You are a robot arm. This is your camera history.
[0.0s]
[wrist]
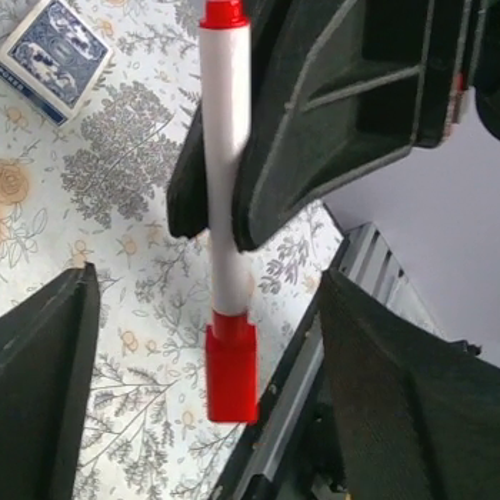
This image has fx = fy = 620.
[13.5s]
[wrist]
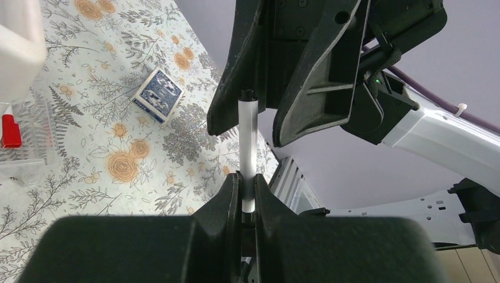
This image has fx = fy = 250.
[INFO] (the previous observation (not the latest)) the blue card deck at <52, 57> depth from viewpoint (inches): 16.7
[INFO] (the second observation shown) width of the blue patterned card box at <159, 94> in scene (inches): 2.5
